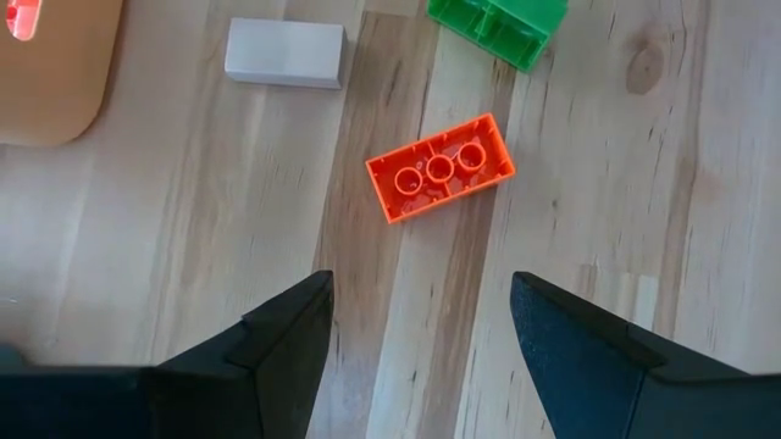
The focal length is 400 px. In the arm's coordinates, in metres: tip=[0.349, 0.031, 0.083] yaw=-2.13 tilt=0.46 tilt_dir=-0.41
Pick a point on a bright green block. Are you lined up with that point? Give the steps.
Bright green block: at (489, 24)
Going straight down, the gripper lands at: (427, 279)
Gap right in the image ≈ 0.033 m
Gap up in the image ≈ 0.128 m
Image right, in the arm's axes = (cos(yaw), sin(yaw)) = (cos(-2.13), sin(-2.13)) = (-0.531, -0.848)
Image up, in the arm's axes = (-sin(yaw), cos(yaw)) = (0.848, -0.531)
Move = gap right · image right + gap up · image up = 0.033 · (-0.531, -0.848) + 0.128 · (0.848, -0.531) = (0.091, -0.096) m
Goal = tip + move = (0.349, 0.031) + (0.091, -0.096) = (0.440, -0.065) m
Length of the move = √(0.091² + (-0.096)²) = 0.132 m
Lined up (within 0.02 m)? 0.132 ≥ 0.02, so no
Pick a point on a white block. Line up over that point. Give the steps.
White block: at (283, 53)
Going straight down, the gripper lands at: (427, 279)
Gap right in the image ≈ -0.073 m
Gap up in the image ≈ 0.115 m
Image right, in the arm's axes = (cos(yaw), sin(yaw)) = (cos(-2.13), sin(-2.13)) = (-0.531, -0.848)
Image up, in the arm's axes = (-sin(yaw), cos(yaw)) = (0.848, -0.531)
Move = gap right · image right + gap up · image up = -0.073 · (-0.531, -0.848) + 0.115 · (0.848, -0.531) = (0.136, 0.001) m
Goal = tip + move = (0.349, 0.031) + (0.136, 0.001) = (0.485, 0.032) m
Length of the move = √(0.136² + 0.001²) = 0.136 m
Already lined up (within 0.02 m)? 0.136 ≥ 0.02, so no
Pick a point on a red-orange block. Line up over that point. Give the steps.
Red-orange block: at (457, 162)
Going straight down, the gripper lands at: (427, 279)
Gap right in the image ≈ 0.014 m
Gap up in the image ≈ 0.055 m
Image right, in the arm's axes = (cos(yaw), sin(yaw)) = (cos(-2.13), sin(-2.13)) = (-0.531, -0.848)
Image up, in the arm's axes = (-sin(yaw), cos(yaw)) = (0.848, -0.531)
Move = gap right · image right + gap up · image up = 0.014 · (-0.531, -0.848) + 0.055 · (0.848, -0.531) = (0.039, -0.041) m
Goal = tip + move = (0.349, 0.031) + (0.039, -0.041) = (0.388, -0.010) m
Length of the move = √(0.039² + (-0.041)²) = 0.057 m
Already lined up (within 0.02 m)? 0.057 ≥ 0.02, so no
